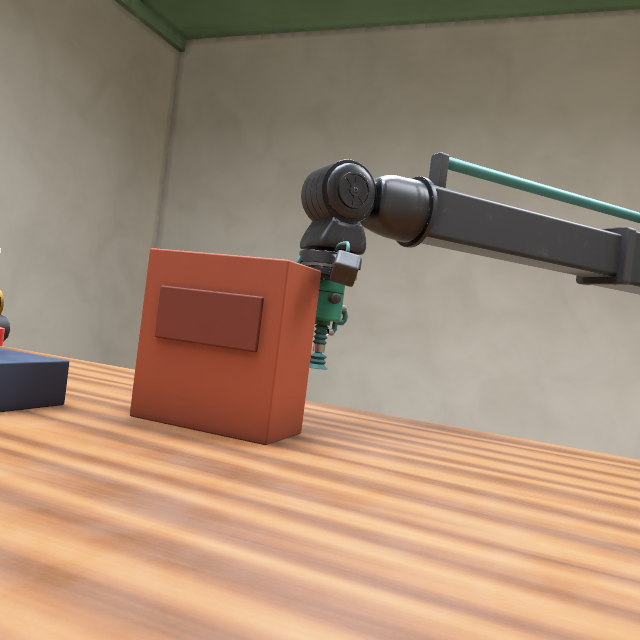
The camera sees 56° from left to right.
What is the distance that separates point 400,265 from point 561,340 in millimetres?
1124

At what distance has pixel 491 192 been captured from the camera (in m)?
3.843

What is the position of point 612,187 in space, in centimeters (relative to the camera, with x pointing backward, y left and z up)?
(-358.8, -175.8, 79.6)

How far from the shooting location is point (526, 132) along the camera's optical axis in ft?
12.406

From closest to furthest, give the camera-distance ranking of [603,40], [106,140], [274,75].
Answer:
[603,40] < [106,140] < [274,75]

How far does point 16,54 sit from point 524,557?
3.952 metres

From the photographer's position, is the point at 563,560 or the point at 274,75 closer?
the point at 563,560

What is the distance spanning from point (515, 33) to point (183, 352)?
4.015m

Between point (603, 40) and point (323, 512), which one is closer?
point (323, 512)

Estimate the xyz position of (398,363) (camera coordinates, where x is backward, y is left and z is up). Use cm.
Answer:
(-401.3, -52.8, -29.2)

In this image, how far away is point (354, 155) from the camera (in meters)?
4.193

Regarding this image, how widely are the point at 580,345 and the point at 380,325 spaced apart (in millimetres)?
1256

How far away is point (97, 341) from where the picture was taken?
428.4 cm

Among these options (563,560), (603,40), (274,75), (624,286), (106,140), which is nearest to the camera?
(563,560)

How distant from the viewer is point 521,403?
3720 millimetres

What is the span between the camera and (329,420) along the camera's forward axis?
0.701m

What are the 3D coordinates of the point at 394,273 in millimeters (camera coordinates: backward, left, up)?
(-4051, -505, 315)

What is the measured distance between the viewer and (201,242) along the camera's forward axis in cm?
461.6

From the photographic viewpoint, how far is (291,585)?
25.9 cm

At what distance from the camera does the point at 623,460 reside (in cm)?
67.6

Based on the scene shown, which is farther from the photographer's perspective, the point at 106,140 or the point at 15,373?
the point at 106,140

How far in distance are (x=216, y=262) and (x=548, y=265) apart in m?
0.471

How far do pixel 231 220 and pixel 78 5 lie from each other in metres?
1.680
